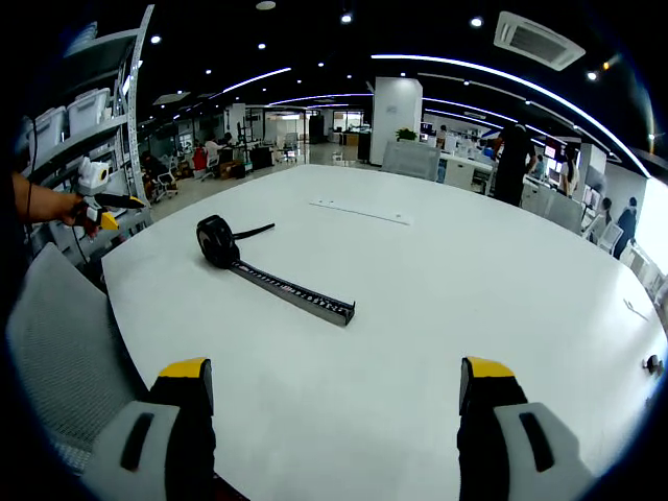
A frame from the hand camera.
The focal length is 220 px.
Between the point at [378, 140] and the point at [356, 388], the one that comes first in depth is the point at [356, 388].
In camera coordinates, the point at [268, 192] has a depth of seventy-four centimetres.
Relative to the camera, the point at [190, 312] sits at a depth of twenty-seven centimetres.
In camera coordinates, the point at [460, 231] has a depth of fifty-one centimetres.
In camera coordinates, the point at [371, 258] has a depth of forty centimetres.
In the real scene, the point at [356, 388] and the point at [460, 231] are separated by forty-eight centimetres, point to point.
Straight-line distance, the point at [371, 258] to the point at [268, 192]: fifty-one centimetres.
